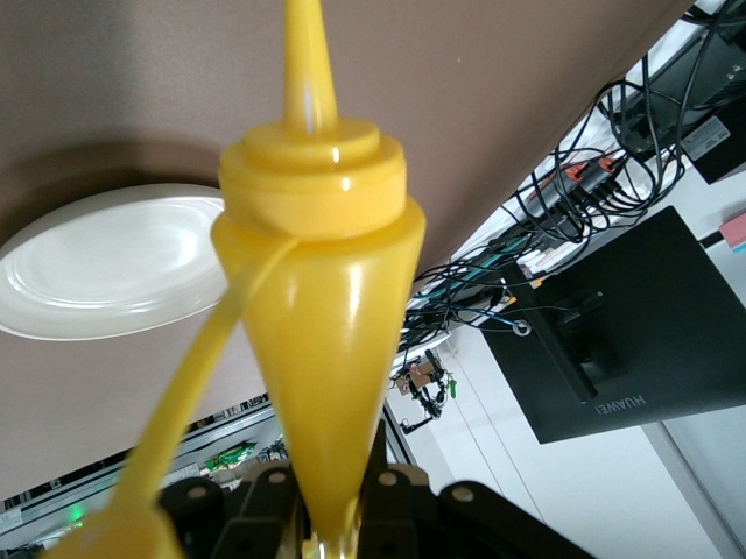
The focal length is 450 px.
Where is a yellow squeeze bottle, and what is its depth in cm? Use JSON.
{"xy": [317, 177], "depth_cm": 7.5}
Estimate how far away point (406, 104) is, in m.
0.336
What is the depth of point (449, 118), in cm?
38.1
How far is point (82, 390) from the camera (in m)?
0.551
